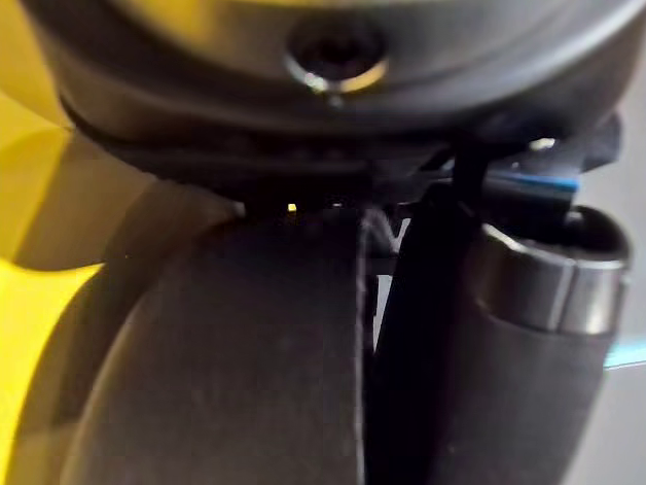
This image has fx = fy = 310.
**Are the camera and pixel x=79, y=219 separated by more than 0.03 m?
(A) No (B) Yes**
(B) Yes

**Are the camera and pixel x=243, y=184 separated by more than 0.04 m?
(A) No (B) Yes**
(B) Yes

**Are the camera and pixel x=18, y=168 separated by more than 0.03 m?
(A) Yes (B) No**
(A) Yes

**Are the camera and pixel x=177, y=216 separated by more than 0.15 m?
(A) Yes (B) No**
(B) No

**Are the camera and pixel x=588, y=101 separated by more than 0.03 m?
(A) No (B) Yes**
(B) Yes

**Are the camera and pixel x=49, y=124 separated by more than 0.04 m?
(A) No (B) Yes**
(B) Yes

